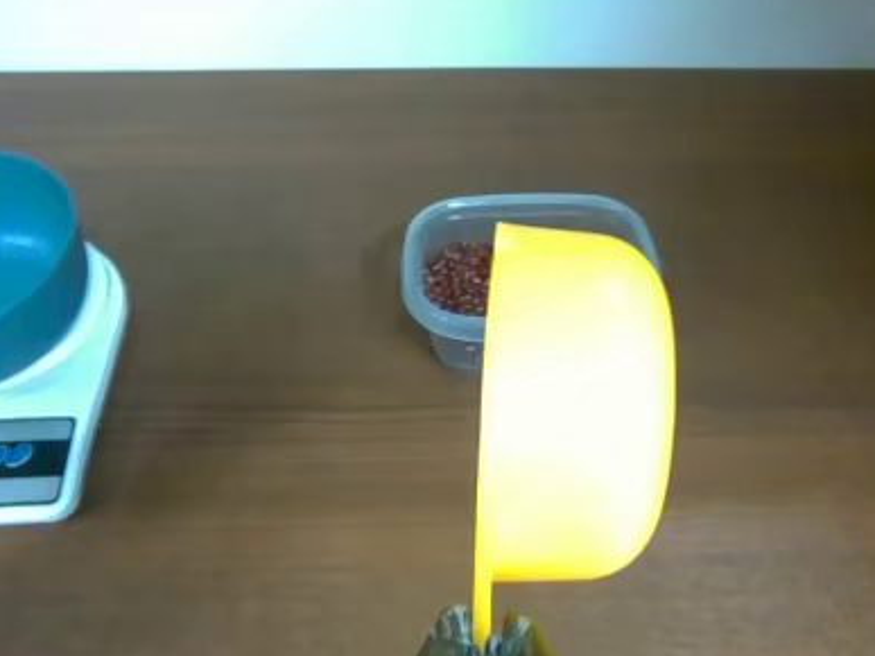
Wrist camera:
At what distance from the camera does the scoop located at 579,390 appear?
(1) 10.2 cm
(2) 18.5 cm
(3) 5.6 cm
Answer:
(1) 10.2 cm
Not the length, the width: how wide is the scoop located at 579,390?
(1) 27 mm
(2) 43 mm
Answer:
(1) 27 mm
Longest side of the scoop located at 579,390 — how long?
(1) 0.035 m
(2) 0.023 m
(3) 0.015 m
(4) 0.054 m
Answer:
(4) 0.054 m
